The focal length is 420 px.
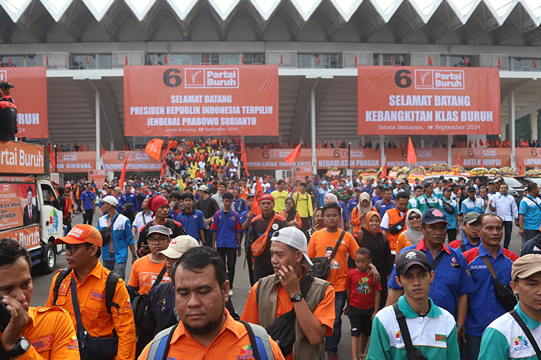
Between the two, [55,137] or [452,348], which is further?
[55,137]

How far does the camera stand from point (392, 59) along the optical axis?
3284 cm

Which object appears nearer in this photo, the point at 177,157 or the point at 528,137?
the point at 177,157

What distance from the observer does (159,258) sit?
346cm

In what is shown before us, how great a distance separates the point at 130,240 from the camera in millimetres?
6684

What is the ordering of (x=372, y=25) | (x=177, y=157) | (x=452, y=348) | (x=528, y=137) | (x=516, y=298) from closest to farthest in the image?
(x=452, y=348) < (x=516, y=298) < (x=177, y=157) < (x=372, y=25) < (x=528, y=137)

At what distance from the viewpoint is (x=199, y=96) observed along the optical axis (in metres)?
25.1

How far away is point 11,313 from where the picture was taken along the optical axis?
1542mm

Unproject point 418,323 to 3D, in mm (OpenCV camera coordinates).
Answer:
(796, 777, 2354)

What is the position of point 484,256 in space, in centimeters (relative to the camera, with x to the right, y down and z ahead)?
(173, 62, 355)

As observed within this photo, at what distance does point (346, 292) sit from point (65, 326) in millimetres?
3257

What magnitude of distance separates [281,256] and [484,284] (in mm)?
1969

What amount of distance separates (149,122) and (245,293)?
64.8 feet

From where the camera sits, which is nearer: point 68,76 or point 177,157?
point 177,157

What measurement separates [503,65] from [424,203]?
105 feet

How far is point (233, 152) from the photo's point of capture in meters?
25.4

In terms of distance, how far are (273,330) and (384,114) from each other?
85.6 feet

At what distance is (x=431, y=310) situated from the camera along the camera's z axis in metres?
2.39

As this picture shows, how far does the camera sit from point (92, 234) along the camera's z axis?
281 cm

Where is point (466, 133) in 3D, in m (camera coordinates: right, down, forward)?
(12.32, -2.96, 27.52)

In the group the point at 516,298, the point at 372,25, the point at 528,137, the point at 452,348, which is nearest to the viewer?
the point at 452,348

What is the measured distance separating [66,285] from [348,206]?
8.35m

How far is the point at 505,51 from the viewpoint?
3457 centimetres
